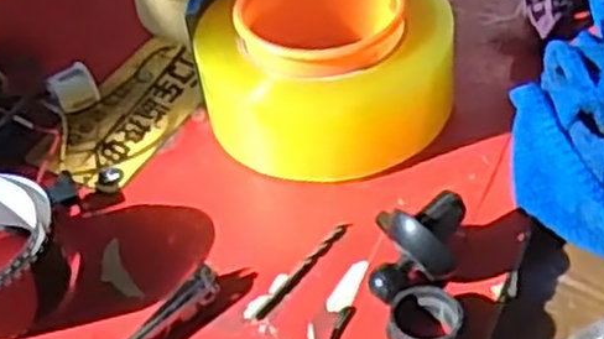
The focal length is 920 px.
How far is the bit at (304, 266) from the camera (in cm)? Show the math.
Edges: (248, 320), (345, 223)
Physical size ≈ 5.6 cm
Size in pixels = √((345 - 248)² + (320 - 223)²) = 137 px
Depth = focal length × physical size / size in pixels = 920 × 5.6 / 137 = 37.6 cm
